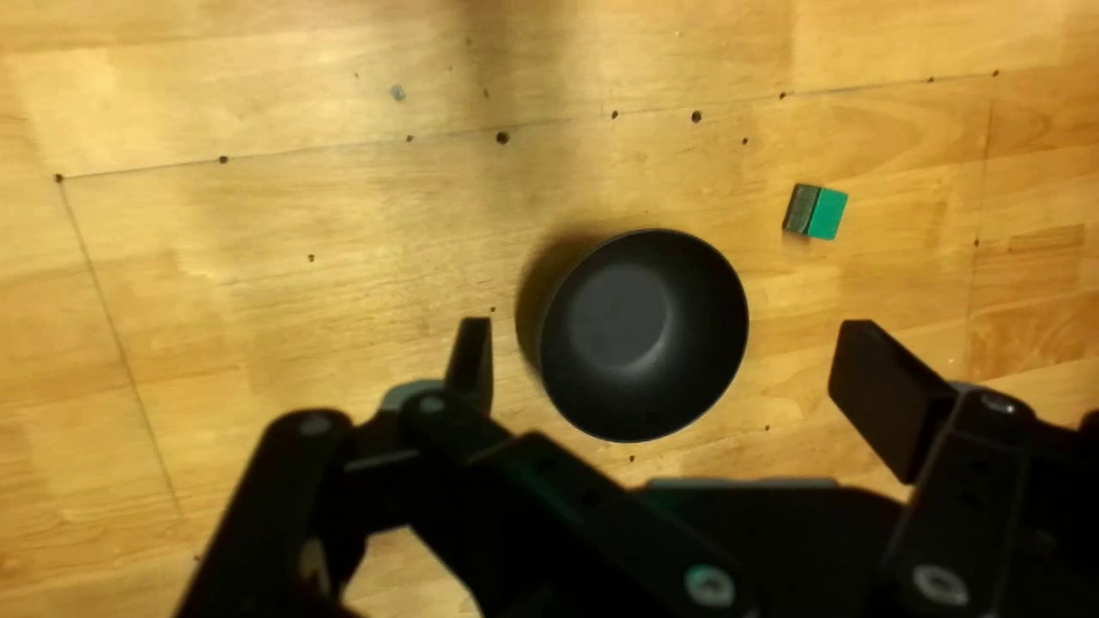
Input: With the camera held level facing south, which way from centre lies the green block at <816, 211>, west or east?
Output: West
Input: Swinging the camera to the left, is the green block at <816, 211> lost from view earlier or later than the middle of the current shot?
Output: Earlier
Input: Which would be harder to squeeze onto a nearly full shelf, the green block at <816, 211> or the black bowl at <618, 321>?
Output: The black bowl
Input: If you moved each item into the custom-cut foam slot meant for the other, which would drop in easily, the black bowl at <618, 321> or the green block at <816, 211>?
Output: The green block
